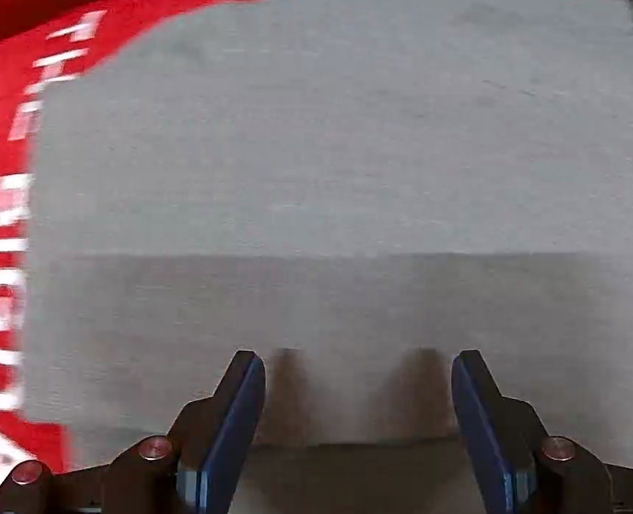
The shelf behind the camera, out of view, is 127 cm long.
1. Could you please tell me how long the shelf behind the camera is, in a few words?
127 cm long
2. how far is it the point near (427, 185) to the surface at (164, 28)
(in metres)
0.145 metres
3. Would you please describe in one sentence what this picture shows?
Two dark gripper fingers point toward a plain grey surface, with a red area bearing white markings along the left side.
4. So how far away from us is the point near (427, 185) in this picture, in metres?
0.154 metres
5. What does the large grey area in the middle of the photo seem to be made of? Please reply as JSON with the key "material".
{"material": "fabric"}
6. Estimate the distance from the camera to the surface at (60, 301). (in metres)
0.150 metres
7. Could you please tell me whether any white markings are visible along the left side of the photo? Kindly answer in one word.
Yes
